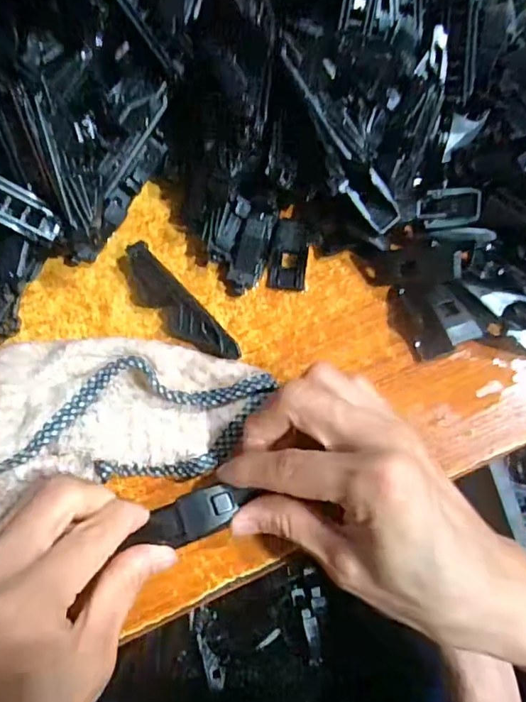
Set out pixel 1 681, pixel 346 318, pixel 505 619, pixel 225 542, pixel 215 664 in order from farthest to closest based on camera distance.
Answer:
1. pixel 215 664
2. pixel 346 318
3. pixel 225 542
4. pixel 505 619
5. pixel 1 681

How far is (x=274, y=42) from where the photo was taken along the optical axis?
0.855 feet

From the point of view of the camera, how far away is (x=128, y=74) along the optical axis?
0.874 feet

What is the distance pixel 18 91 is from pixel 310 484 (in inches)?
8.49

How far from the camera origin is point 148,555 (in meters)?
0.233

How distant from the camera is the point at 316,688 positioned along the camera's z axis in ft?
2.036

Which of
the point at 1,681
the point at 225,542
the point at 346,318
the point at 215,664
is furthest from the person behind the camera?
the point at 215,664

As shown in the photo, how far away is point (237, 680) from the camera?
63.9cm

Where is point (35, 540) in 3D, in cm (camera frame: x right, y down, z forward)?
(-8.4, 7.0, 19.9)

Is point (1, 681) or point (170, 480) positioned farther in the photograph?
point (170, 480)

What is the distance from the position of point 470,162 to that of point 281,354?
141 mm

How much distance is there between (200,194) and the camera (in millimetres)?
286

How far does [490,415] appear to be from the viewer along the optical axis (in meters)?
0.274

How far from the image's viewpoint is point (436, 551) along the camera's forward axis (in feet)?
0.640

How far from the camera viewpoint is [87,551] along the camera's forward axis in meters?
0.206

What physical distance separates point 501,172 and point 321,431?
6.65 inches

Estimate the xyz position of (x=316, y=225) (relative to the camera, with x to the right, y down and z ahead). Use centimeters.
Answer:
(2.9, -6.9, 29.0)

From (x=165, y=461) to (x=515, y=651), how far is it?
0.157m

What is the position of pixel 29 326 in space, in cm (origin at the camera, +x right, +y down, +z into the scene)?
(-12.3, -1.3, 27.9)

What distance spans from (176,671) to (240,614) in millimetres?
95

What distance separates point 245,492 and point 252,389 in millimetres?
48

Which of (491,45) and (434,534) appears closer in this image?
(434,534)
